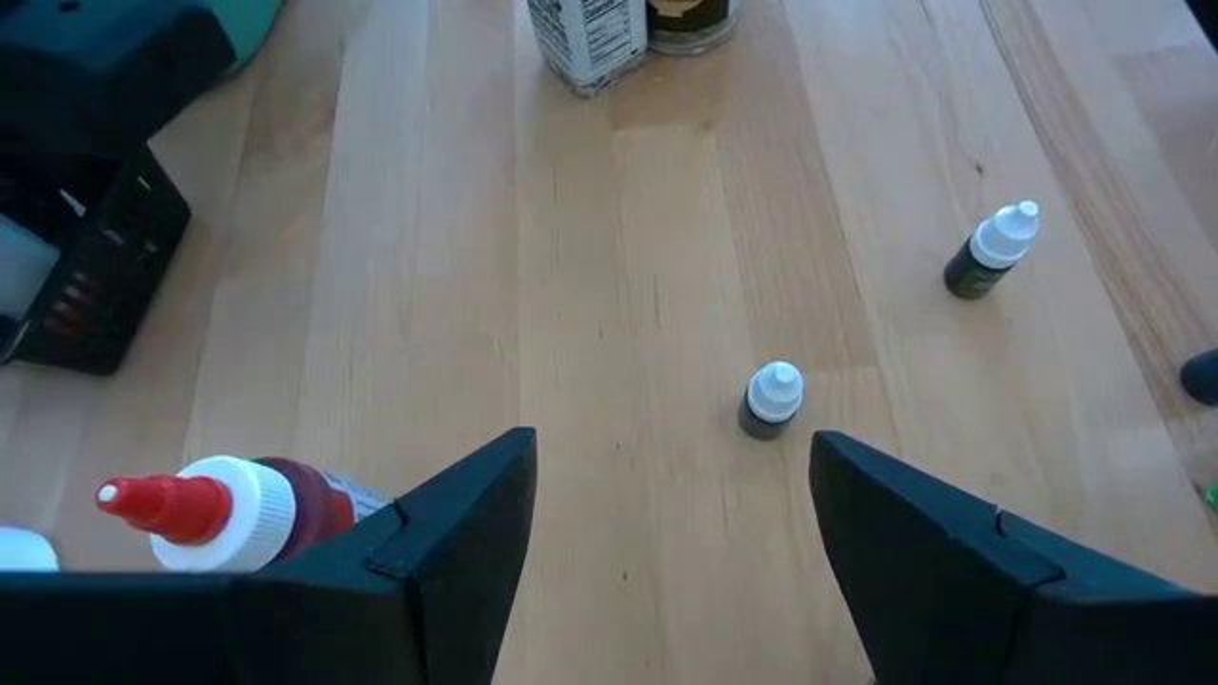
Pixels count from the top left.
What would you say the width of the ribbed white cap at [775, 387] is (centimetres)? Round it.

2

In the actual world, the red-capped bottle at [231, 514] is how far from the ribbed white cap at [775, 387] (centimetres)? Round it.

15

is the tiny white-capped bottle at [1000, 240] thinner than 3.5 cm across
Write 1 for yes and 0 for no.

1

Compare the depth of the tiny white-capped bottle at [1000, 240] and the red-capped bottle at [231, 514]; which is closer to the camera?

red-capped bottle

